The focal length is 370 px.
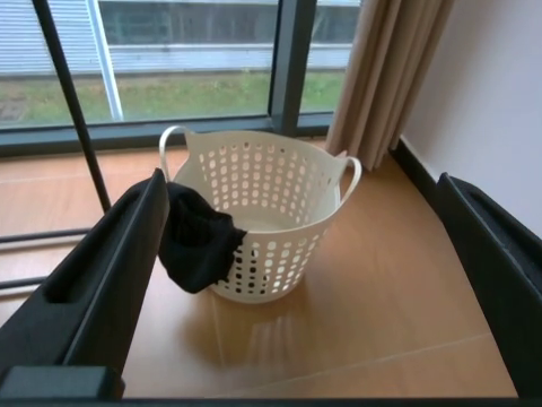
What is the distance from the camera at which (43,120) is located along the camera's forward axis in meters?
1.34

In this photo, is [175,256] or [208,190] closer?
[175,256]

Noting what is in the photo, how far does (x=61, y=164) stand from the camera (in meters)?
1.24

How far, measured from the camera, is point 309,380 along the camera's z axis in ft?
2.71

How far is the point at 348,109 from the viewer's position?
4.390 feet

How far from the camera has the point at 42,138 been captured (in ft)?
4.21

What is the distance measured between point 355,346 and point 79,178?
982 mm

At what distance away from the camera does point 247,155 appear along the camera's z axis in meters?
1.08

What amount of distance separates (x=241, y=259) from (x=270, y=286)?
12.6 centimetres

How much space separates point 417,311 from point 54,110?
1.37 metres

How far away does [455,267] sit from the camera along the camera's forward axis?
3.548ft

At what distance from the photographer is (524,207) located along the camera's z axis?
958mm

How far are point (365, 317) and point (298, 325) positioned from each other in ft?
0.58

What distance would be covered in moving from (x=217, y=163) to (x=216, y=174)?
3.8 cm

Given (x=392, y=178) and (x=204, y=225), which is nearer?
(x=204, y=225)

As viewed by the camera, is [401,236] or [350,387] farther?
[401,236]

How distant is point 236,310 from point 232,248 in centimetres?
24.7

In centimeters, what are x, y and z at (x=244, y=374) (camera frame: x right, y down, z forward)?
(-5.9, 38.3, 82.2)

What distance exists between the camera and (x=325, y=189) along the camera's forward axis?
94.1 cm

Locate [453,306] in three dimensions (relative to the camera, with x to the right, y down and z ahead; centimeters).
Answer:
(49.2, 27.9, 98.4)

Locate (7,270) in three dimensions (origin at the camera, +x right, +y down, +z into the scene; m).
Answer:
(-0.680, 0.173, 0.947)
